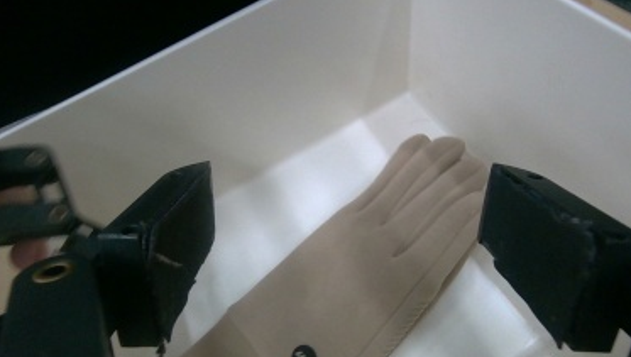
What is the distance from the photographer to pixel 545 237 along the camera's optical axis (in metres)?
0.075

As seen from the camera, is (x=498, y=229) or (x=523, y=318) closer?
(x=498, y=229)

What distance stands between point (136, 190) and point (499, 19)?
0.815 feet

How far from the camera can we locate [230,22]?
0.198 meters

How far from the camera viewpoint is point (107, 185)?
241 millimetres

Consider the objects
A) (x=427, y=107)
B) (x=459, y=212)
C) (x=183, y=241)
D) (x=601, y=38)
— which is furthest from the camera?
(x=427, y=107)

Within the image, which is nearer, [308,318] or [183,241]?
[183,241]

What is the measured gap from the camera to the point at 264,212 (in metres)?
0.291

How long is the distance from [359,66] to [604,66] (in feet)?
0.499

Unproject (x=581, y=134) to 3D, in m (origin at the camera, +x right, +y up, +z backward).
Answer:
(0.129, 0.021, -0.179)

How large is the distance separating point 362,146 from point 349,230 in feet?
0.292

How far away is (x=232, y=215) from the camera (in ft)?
0.963

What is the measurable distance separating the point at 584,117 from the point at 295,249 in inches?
6.92

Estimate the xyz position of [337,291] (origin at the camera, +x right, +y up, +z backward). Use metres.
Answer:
(0.013, -0.069, -0.226)

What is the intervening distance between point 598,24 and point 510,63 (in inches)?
2.13

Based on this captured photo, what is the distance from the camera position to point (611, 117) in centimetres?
16.0

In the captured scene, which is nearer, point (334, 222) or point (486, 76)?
point (486, 76)

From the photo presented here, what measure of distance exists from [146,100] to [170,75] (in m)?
0.021

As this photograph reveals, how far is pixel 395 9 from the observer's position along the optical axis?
24.5 cm

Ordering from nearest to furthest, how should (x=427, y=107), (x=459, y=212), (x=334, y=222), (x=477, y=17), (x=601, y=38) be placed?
(x=601, y=38)
(x=477, y=17)
(x=459, y=212)
(x=334, y=222)
(x=427, y=107)

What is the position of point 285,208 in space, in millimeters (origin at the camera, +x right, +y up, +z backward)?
(-24, -24, -289)

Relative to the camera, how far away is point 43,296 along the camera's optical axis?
2.10 inches

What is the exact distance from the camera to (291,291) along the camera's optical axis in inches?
9.22
